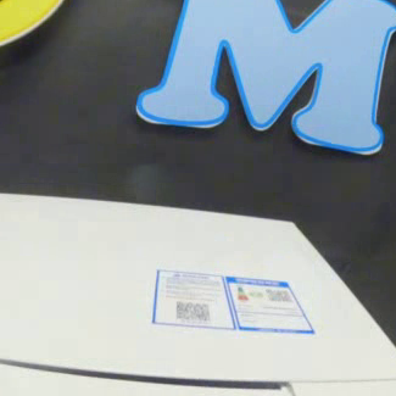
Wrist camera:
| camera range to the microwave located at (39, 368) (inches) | 5.6 |
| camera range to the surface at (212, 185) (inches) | 20.8 |
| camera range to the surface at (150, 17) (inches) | 18.4 |
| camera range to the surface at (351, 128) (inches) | 21.1 |
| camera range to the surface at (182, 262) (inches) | 10.3 |
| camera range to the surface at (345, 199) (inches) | 21.7 |
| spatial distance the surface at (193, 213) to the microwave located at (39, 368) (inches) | 10.0 |
